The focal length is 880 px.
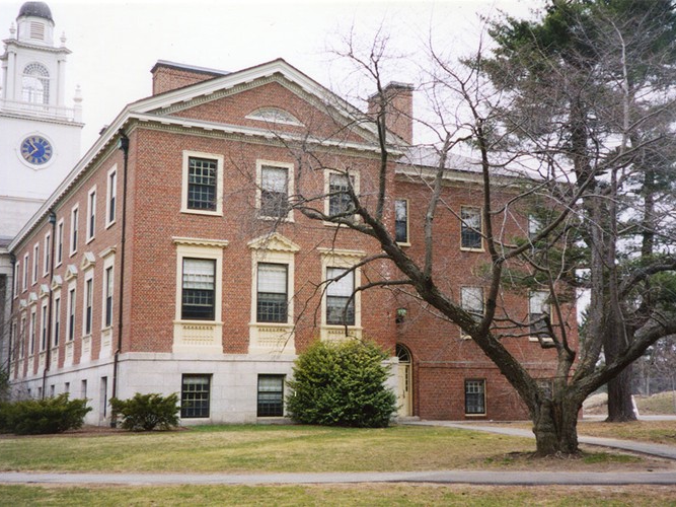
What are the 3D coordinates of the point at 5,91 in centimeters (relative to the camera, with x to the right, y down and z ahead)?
(-2544, -1237, 6772)

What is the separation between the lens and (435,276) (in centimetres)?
2954

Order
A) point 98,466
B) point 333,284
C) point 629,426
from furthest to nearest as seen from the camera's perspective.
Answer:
point 333,284 > point 629,426 > point 98,466

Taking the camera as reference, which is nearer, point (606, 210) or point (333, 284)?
point (606, 210)

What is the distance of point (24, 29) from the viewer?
6995 centimetres

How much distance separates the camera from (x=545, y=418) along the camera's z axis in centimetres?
1663

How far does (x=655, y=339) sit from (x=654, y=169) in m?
4.48

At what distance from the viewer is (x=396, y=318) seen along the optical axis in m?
33.0

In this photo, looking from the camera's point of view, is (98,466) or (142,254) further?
(142,254)

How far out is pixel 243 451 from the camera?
19.0 m

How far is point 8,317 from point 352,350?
28946 millimetres

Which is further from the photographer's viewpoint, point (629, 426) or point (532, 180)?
point (629, 426)

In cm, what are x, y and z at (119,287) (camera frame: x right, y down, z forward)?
(-722, 112, 2911)

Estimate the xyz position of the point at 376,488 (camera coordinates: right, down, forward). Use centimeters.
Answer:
(59, 359, 1340)

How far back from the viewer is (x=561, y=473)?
14886mm

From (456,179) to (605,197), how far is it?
19316 millimetres

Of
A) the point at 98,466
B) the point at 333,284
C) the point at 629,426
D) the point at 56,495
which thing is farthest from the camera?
the point at 333,284

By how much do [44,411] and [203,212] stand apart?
7851 millimetres

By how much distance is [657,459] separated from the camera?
17221 millimetres

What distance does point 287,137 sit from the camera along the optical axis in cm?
2914

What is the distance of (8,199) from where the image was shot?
2507 inches

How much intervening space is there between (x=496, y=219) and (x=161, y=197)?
11.6m

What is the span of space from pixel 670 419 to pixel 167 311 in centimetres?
1930
